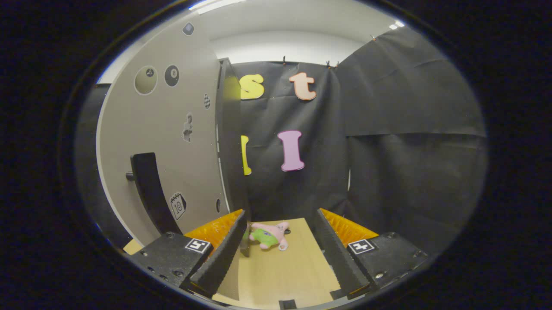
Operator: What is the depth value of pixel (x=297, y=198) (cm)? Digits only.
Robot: 96.7
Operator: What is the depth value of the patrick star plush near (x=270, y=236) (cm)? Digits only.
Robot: 56.7
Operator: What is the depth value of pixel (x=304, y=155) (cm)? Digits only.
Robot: 94.2
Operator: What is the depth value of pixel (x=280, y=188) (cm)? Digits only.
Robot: 95.6
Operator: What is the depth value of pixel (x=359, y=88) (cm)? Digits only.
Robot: 70.2
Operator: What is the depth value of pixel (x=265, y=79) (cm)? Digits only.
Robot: 88.2
